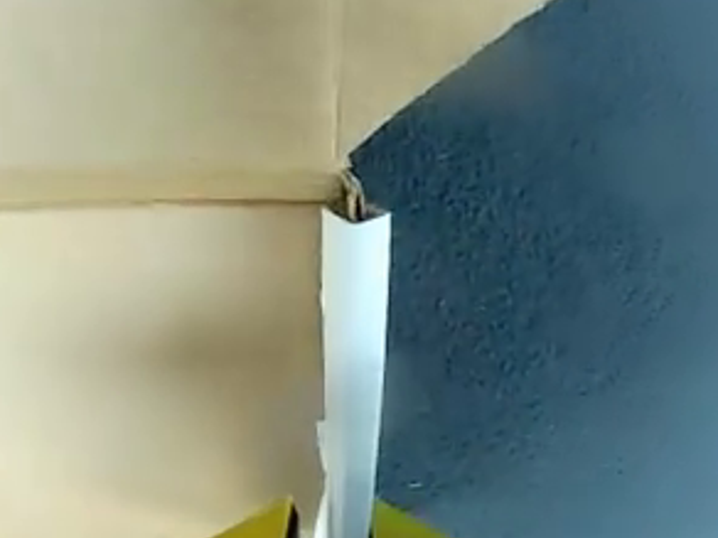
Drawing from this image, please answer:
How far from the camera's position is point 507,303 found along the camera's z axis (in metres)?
0.109

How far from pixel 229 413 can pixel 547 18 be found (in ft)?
0.355

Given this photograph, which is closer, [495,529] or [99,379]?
[99,379]

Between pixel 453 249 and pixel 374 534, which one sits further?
pixel 453 249

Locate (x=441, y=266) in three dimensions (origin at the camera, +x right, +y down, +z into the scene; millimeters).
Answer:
(17, -1, 107)

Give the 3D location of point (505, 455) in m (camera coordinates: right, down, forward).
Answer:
(0.037, 0.046, 0.120)

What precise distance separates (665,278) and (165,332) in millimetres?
116

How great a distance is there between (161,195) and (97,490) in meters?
0.074

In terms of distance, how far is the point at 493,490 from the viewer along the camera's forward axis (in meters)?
0.122

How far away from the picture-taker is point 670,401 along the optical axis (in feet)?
0.390

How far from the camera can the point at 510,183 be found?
0.103 meters

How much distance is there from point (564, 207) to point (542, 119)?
19 millimetres

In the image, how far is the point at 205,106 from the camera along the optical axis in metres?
0.091

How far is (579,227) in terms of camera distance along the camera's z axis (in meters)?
0.106

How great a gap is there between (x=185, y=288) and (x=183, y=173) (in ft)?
0.078

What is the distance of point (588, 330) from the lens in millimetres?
112

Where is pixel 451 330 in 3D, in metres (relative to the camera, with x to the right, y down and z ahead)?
(0.020, 0.013, 0.110)

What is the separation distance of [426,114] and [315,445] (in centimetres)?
7.3

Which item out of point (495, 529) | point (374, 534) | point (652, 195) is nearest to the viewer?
point (374, 534)

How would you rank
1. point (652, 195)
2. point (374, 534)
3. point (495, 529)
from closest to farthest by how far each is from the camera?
point (374, 534), point (652, 195), point (495, 529)

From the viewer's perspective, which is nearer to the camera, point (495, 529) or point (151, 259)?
point (151, 259)

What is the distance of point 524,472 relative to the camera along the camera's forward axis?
0.398 ft

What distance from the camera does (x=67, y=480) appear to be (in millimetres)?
106
